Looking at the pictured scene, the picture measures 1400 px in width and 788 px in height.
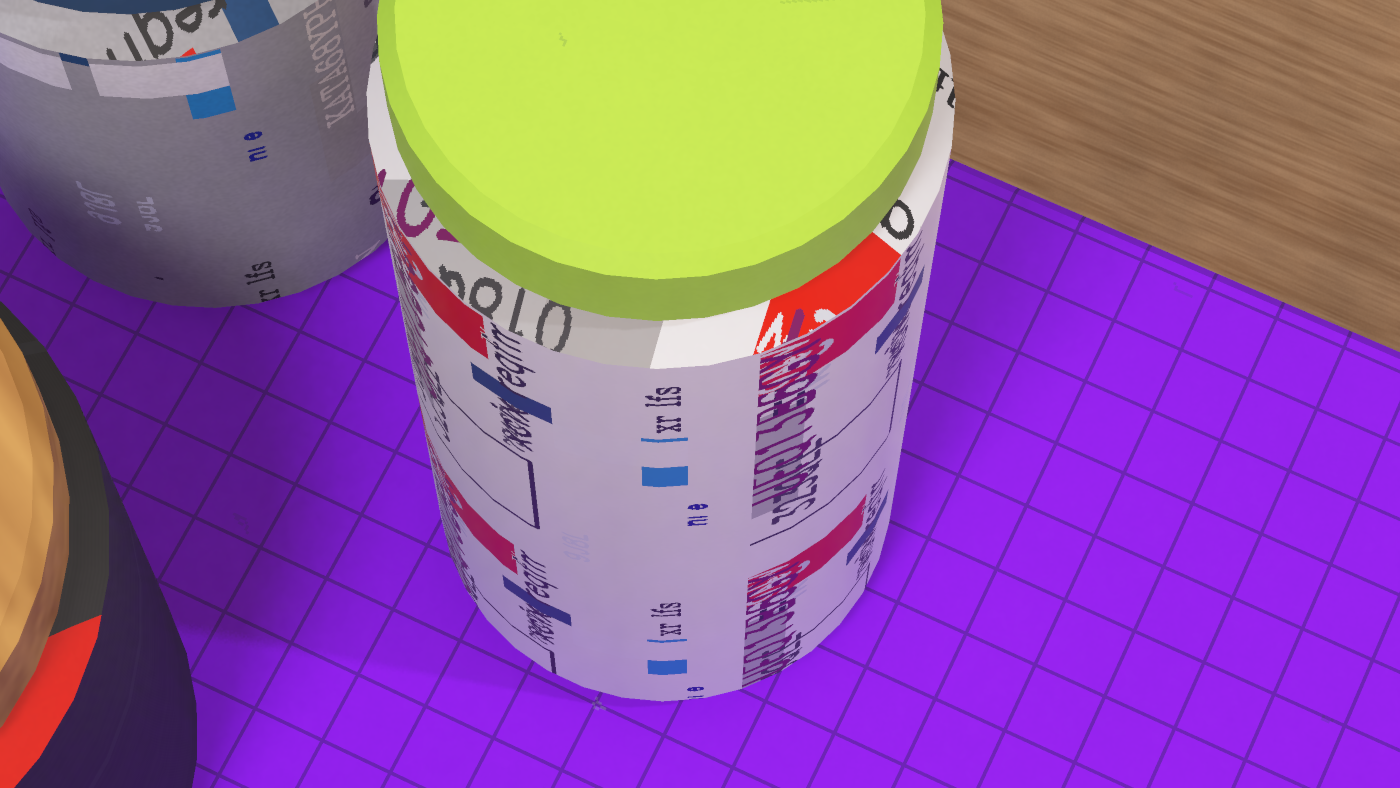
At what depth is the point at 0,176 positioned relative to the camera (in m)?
0.50

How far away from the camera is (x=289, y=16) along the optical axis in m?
0.44

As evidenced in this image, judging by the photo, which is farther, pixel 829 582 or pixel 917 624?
pixel 917 624

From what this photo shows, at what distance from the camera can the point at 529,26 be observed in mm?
364

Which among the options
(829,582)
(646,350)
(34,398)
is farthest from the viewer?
(829,582)

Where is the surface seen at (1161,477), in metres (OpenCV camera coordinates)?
(0.067, 0.012, 0.506)

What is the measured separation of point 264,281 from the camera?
1.649 ft

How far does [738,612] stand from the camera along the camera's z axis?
0.45m

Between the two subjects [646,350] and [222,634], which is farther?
[222,634]

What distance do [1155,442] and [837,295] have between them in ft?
0.48

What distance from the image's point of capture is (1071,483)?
50.5 centimetres

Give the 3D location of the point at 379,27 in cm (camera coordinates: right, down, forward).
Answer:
(-3.4, -3.9, 36.6)

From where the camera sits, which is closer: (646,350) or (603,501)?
(646,350)

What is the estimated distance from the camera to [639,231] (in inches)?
13.99

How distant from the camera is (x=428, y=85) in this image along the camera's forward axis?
0.36 m

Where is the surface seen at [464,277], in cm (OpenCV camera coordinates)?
(-2.5, -1.3, 37.3)

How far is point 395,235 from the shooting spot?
385 mm

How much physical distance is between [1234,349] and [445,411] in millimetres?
144

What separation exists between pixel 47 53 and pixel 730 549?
0.11 m

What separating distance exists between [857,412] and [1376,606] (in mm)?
122

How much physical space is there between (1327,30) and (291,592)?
87.5 cm

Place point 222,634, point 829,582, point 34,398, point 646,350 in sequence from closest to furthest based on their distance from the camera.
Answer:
1. point 646,350
2. point 34,398
3. point 829,582
4. point 222,634

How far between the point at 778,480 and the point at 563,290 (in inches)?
2.33
